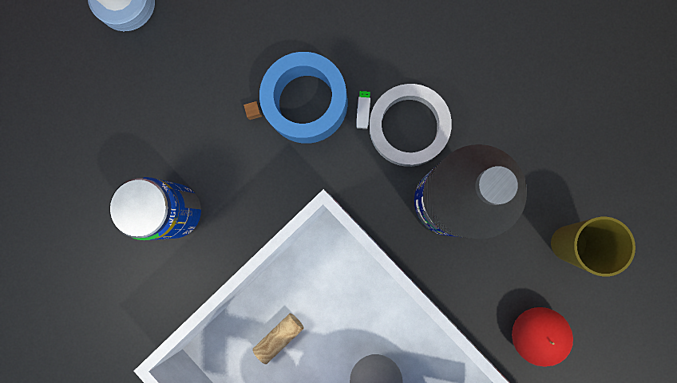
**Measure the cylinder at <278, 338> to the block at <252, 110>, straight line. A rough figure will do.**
About 30 centimeters.

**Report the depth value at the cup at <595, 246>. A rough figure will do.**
About 70 centimeters.

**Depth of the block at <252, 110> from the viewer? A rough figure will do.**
About 75 centimeters.

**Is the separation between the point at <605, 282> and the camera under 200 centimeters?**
Yes.

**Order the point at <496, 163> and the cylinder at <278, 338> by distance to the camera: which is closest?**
The point at <496, 163>.

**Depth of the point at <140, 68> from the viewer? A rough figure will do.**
About 78 centimeters.

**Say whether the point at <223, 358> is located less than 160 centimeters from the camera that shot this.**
Yes.

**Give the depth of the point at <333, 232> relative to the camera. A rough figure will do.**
About 75 centimeters.

